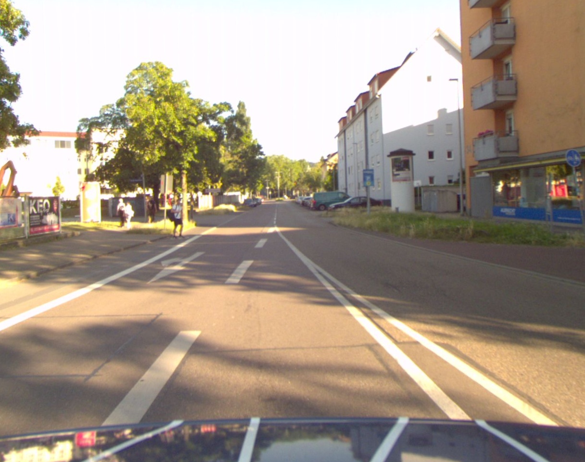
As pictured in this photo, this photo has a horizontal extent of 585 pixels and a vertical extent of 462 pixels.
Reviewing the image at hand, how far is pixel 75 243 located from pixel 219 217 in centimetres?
2088

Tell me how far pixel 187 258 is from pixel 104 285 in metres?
4.01

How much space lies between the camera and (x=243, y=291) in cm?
817

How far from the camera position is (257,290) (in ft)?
26.6

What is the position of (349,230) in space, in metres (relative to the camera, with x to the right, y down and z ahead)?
(2.54, -0.10, 21.30)

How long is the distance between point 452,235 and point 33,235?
49.3 ft

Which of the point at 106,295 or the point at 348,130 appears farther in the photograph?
the point at 348,130

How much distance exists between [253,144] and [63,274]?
53.7 m

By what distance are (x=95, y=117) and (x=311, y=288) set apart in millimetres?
39100

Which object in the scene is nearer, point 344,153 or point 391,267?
point 391,267

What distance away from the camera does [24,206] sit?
15.2 metres

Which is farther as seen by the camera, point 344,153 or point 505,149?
point 344,153

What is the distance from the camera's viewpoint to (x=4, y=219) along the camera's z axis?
14.0 meters

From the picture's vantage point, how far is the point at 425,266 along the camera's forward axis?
1101 cm

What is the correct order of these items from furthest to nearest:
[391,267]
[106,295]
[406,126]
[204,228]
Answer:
[406,126], [204,228], [391,267], [106,295]

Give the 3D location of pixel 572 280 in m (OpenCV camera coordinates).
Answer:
(5.33, 0.92, 9.07)

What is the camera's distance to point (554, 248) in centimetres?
1303

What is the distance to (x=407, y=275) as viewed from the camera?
31.4 ft

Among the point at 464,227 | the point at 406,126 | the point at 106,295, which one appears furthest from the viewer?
the point at 406,126

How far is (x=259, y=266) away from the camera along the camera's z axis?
10801mm

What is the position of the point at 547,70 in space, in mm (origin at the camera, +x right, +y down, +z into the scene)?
(10789, -6911, 19357)

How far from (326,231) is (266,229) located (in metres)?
3.61

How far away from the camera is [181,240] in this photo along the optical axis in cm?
1880
